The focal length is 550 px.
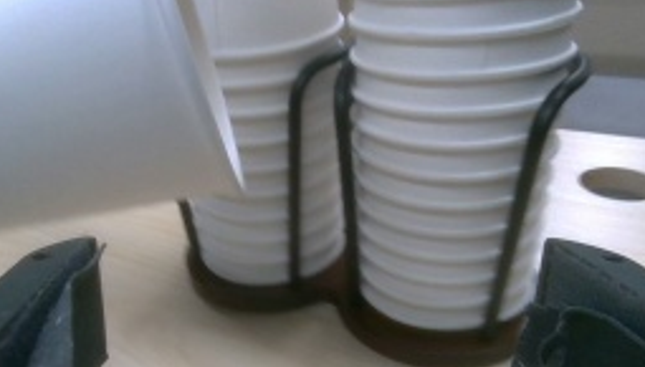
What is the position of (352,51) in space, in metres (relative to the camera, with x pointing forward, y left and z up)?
(0.236, -0.012, 0.054)

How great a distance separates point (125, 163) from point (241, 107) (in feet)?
0.422

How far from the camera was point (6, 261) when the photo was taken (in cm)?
35.7

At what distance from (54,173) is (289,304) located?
7.53 inches

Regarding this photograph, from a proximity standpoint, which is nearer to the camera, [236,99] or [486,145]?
[486,145]

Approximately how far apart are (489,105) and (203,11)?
12.1cm

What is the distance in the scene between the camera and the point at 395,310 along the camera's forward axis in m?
0.259

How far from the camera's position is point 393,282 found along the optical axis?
10.03 inches

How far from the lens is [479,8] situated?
0.192m

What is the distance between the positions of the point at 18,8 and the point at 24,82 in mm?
15

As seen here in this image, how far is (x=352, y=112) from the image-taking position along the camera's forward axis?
238 mm

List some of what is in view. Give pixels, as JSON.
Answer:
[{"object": "wire holder", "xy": [325, 292]}]

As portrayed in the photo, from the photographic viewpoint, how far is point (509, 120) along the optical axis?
0.685 ft

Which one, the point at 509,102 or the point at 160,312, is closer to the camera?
the point at 509,102

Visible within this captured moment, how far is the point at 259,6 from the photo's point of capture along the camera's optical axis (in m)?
0.232

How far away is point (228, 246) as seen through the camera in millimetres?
290

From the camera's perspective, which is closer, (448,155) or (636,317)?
(636,317)

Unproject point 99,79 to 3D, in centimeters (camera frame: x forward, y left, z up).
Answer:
(11.3, 4.7, 2.2)
